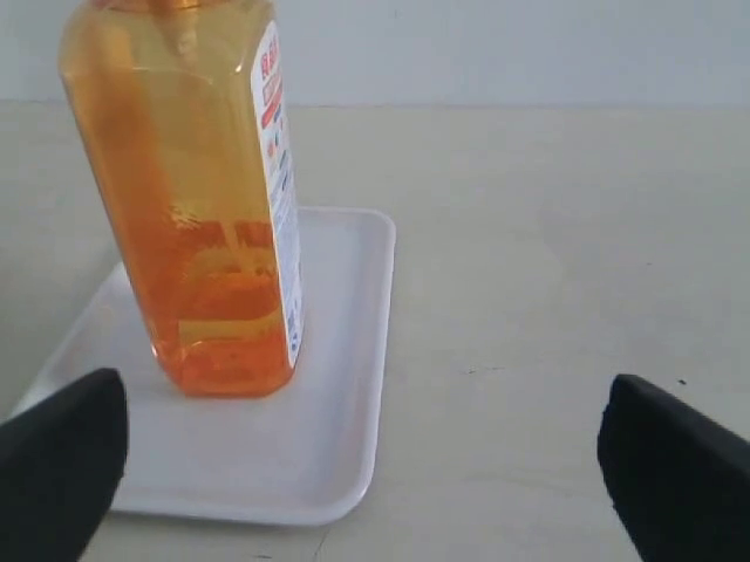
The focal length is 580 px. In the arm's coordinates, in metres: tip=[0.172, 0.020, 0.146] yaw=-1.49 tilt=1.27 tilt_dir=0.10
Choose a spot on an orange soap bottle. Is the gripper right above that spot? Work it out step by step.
Orange soap bottle: at (200, 211)
Spot straight below the gripper: below the image
Offset right in the image: about -0.076 m
Offset up in the image: about 0.139 m
Image right, in the arm's axes = (cos(yaw), sin(yaw)) = (cos(-1.49), sin(-1.49)) = (0.081, -0.997)
Image up, in the arm's axes = (-sin(yaw), cos(yaw)) = (0.997, 0.081)
Move = offset right * image right + offset up * image up = -0.076 * (0.081, -0.997) + 0.139 * (0.997, 0.081) = (0.132, 0.087) m
Target = tip + move = (0.172, 0.020) + (0.132, 0.087) = (0.304, 0.107) m
Distance to move = sqrt(0.132^2 + 0.087^2) = 0.158 m
Lined up (within 0.02 m)? 0.158 >= 0.02, so no
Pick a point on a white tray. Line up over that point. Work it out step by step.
White tray: at (341, 353)
Spot straight below the gripper: below the image
Offset right in the image: about -0.024 m
Offset up in the image: about 0.170 m
Image right, in the arm's axes = (cos(yaw), sin(yaw)) = (cos(-1.49), sin(-1.49)) = (0.081, -0.997)
Image up, in the arm's axes = (-sin(yaw), cos(yaw)) = (0.997, 0.081)
Move = offset right * image right + offset up * image up = -0.024 * (0.081, -0.997) + 0.170 * (0.997, 0.081) = (0.168, 0.038) m
Target = tip + move = (0.172, 0.020) + (0.168, 0.038) = (0.340, 0.058) m
Distance to move = sqrt(0.168^2 + 0.038^2) = 0.172 m
Lined up before the move (within 0.02 m)? 0.172 >= 0.02, so no
